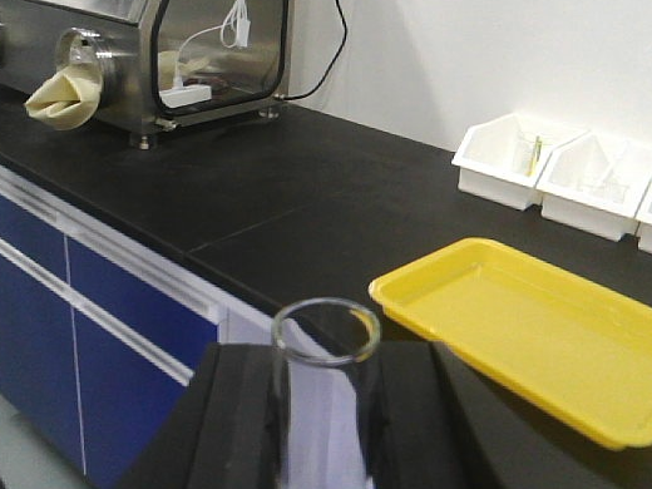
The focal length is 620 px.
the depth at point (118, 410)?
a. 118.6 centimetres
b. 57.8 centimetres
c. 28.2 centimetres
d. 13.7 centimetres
a
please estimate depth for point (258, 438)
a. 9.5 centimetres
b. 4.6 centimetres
a
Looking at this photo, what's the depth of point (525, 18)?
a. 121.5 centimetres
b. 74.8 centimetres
a
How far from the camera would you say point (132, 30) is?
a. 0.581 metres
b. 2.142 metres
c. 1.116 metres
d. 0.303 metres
c
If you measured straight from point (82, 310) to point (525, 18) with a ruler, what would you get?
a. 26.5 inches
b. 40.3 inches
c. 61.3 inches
b
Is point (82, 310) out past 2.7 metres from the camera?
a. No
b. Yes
a
